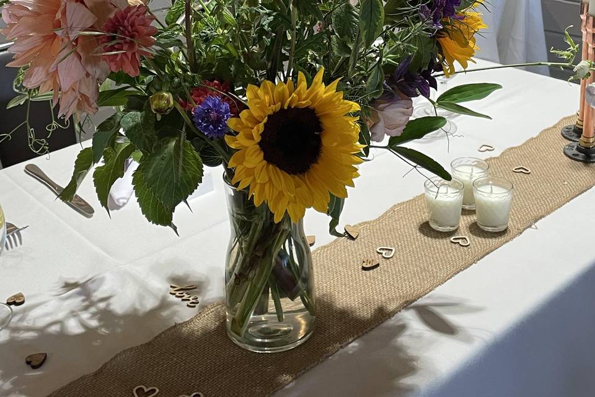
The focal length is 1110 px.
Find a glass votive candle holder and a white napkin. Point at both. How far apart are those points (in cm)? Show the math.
Glass votive candle holder: pixel (493, 203), depth ≈ 144.3 cm
White napkin: pixel (123, 188), depth ≈ 157.3 cm
Offset across the image ≈ 50.2 cm
Depth offset = 157.3 - 144.3 = 13.0 cm
Total distance = sqrt(offset across the image^2 + depth offset^2) = sqrt(50.2^2 + 13.0^2) = 51.9 cm
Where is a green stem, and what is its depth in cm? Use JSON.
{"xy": [517, 66], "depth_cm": 120.7}
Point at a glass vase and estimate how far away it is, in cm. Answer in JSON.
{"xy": [267, 278], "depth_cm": 121.4}
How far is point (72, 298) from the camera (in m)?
1.38
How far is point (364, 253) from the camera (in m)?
1.43
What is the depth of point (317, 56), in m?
1.16
